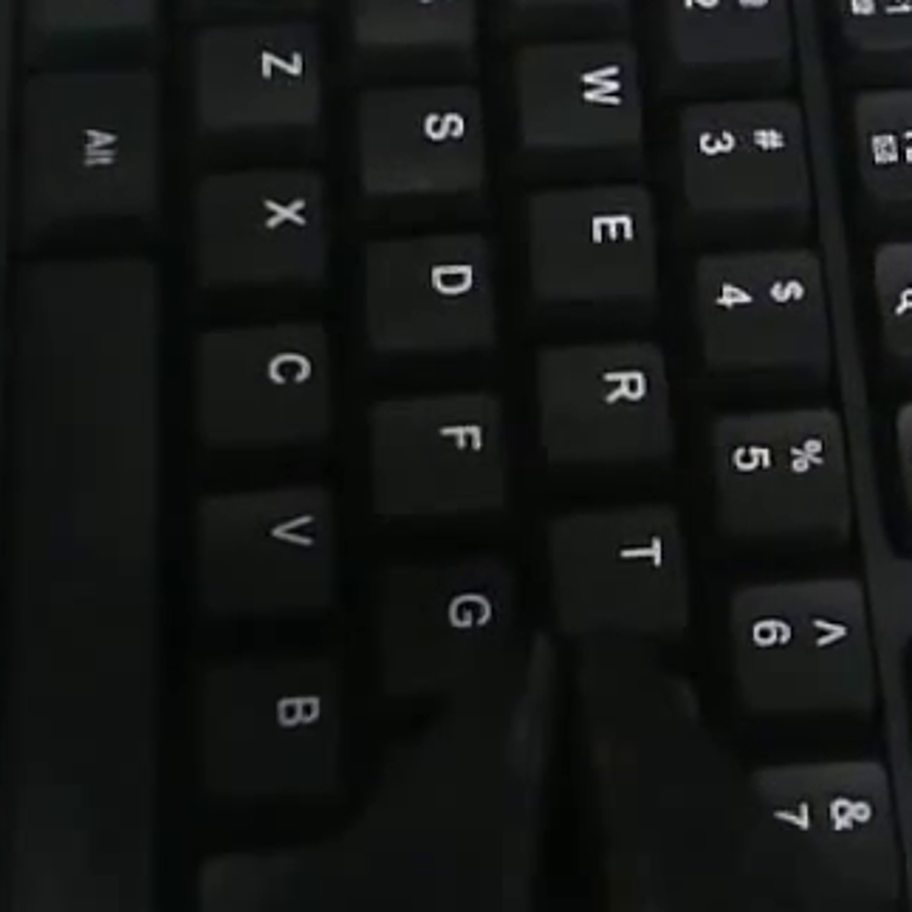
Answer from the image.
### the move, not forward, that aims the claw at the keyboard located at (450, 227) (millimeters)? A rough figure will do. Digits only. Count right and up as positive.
(-12, 37)

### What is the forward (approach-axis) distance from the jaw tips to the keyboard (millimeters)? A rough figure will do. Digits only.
59

